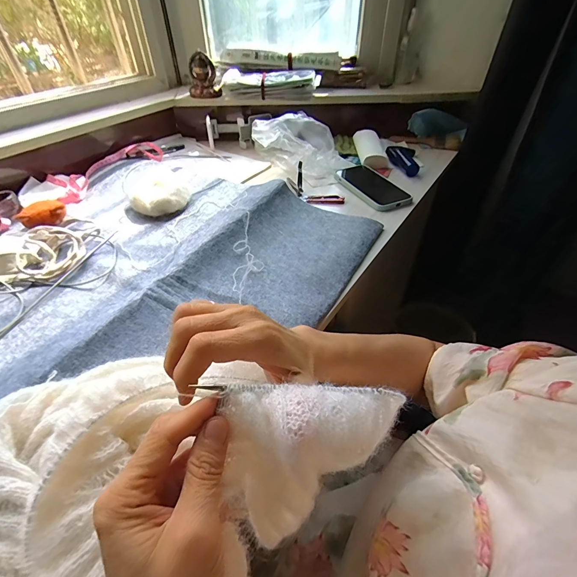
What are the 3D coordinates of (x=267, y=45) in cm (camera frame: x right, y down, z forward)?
(-5.4, -62.3, 84.0)

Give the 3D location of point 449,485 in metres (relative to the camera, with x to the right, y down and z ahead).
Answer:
(0.127, 0.155, 0.256)

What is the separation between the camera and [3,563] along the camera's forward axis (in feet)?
0.66

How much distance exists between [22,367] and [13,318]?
104 mm

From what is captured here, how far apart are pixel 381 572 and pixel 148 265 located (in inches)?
16.87

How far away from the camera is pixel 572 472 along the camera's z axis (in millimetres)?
203

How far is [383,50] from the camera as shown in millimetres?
803

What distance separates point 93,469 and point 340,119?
0.98 meters

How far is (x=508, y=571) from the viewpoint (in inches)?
7.46

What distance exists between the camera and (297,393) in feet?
0.61

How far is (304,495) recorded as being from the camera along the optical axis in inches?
8.37

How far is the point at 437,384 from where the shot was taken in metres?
0.34

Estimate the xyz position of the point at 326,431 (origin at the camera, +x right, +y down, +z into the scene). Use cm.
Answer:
(2.0, 7.4, 17.0)

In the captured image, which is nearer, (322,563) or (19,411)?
(19,411)

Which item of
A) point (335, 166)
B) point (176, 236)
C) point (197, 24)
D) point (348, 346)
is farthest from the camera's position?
point (197, 24)

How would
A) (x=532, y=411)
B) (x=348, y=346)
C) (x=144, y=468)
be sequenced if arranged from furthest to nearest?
(x=348, y=346)
(x=532, y=411)
(x=144, y=468)

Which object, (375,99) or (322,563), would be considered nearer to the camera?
(322,563)

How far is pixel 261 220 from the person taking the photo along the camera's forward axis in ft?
1.72

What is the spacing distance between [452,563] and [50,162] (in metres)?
0.92

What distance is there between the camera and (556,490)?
0.20 meters

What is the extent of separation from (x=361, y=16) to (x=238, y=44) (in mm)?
309

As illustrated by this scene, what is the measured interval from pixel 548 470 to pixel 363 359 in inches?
5.88

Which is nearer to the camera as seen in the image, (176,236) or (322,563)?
(322,563)
